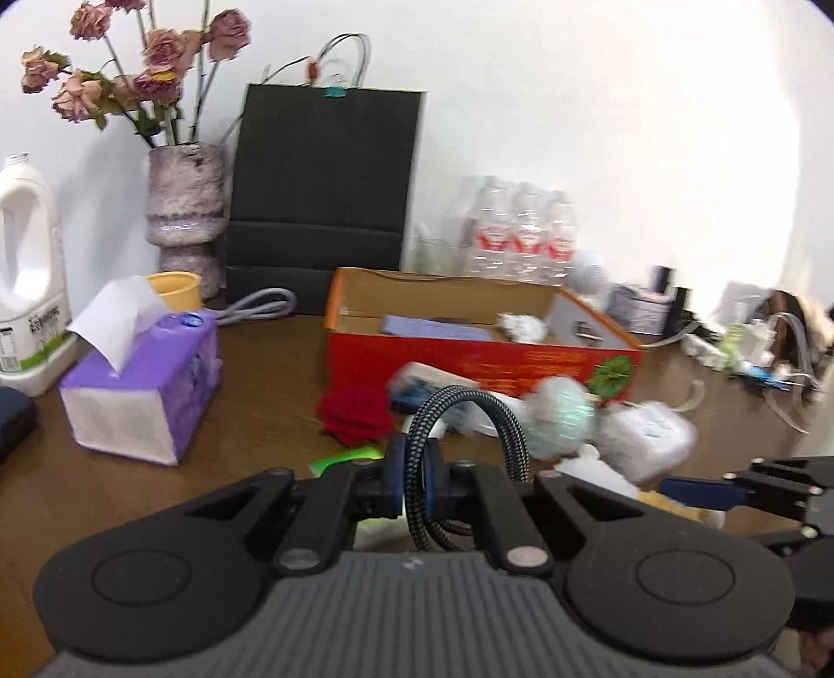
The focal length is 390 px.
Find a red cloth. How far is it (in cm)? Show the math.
Position in the image: (354, 412)
Edges: (320, 421), (389, 410)
Apparent span = √((389 - 320)² + (421 - 410)²) = 70 px
Physical span ≈ 5.7 cm
Depth = focal length × physical span / apparent span = 390 × 5.7 / 70 = 31.8 cm
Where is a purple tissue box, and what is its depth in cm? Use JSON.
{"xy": [141, 396], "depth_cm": 21.1}
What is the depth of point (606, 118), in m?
0.578
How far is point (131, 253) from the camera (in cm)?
57.4
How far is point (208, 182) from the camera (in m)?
0.464
